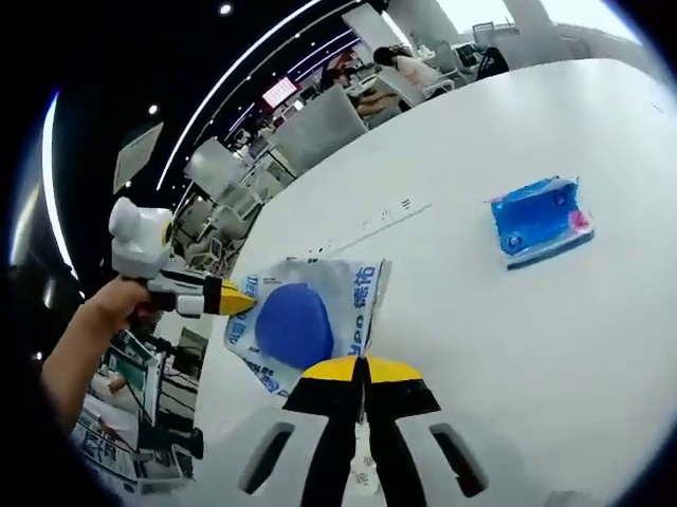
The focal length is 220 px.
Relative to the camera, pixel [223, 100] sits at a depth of 359 cm.
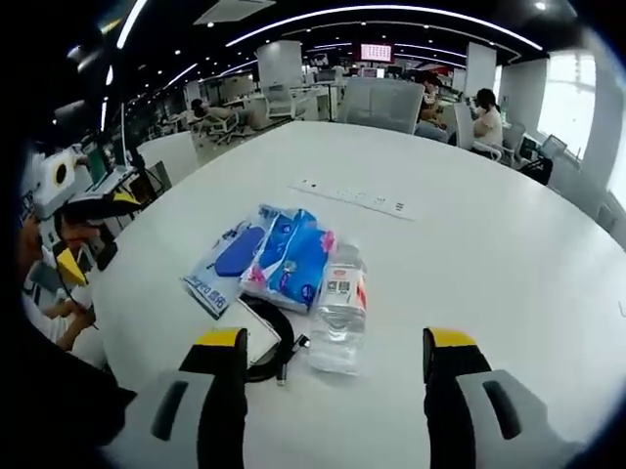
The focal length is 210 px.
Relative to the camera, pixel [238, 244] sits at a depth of 34 cm.
